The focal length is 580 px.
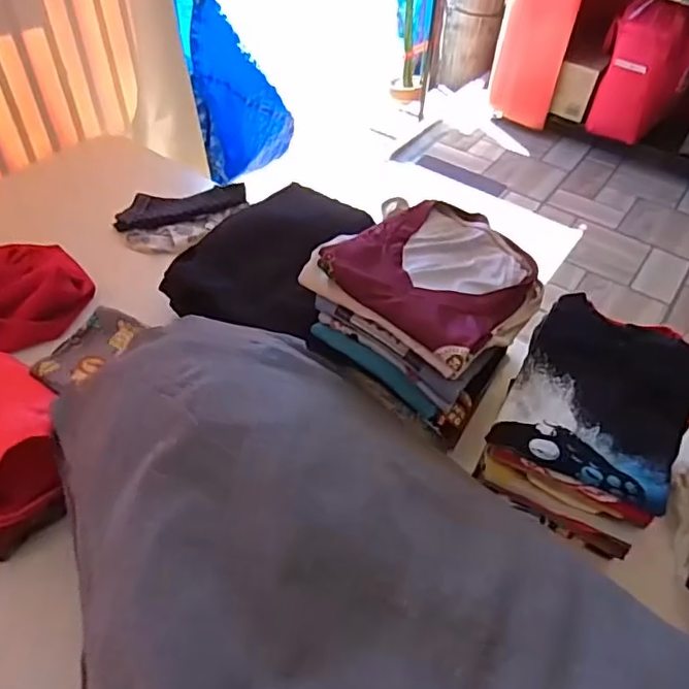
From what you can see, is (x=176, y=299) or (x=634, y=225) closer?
(x=176, y=299)

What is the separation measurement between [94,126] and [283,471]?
1.050 m

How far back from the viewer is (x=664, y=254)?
7.180ft

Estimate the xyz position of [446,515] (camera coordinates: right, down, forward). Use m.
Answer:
(0.092, 0.154, 0.528)

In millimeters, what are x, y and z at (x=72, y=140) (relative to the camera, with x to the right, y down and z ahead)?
(-570, -427, 1226)

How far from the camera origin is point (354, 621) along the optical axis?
44.8cm

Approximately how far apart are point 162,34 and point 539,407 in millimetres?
1154

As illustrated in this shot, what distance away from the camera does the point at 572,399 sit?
626mm

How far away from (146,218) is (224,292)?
293 millimetres

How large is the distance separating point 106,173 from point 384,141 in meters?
1.831

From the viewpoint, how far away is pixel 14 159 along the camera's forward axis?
1142mm

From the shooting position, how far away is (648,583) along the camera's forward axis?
0.677 meters

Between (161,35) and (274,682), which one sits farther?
(161,35)

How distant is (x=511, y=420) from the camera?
24.21 inches

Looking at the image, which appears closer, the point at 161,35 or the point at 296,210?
the point at 296,210

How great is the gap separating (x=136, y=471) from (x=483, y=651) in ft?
1.061

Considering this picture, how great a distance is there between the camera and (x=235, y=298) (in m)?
0.826

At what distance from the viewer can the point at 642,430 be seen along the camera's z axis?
60.5 cm

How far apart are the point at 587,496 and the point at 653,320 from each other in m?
1.639

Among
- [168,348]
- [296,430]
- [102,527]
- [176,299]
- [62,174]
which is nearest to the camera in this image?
[102,527]

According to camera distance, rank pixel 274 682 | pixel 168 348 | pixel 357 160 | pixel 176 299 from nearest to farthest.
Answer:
pixel 274 682 < pixel 168 348 < pixel 176 299 < pixel 357 160

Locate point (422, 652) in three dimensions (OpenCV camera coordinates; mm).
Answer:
(58, 231, 439)

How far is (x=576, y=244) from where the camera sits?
219.8cm
